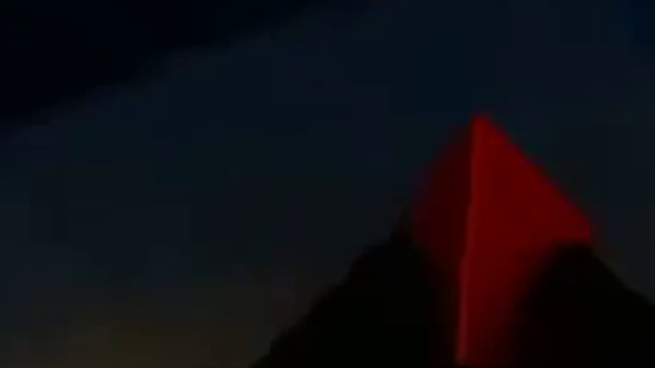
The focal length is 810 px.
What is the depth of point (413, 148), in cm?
13.0
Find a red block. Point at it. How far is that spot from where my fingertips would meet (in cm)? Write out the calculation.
Where the fingertips would meet: pixel (478, 275), depth: about 10.9 cm
Red block: pixel (478, 216), depth: about 10.1 cm
Ahead = object depth - fingertip depth = 10.1 - 10.9 = -0.8 cm
Right of the fingertips: about -0.1 cm
Down from the fingertips: about -0.9 cm
Straight-line distance = sqrt(ahead^2 + right^2 + down^2) = sqrt((-0.8)^2 + (-0.1)^2 + (-0.9)^2) = 1.2 cm
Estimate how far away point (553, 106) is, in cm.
13.4
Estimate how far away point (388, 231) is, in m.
0.125
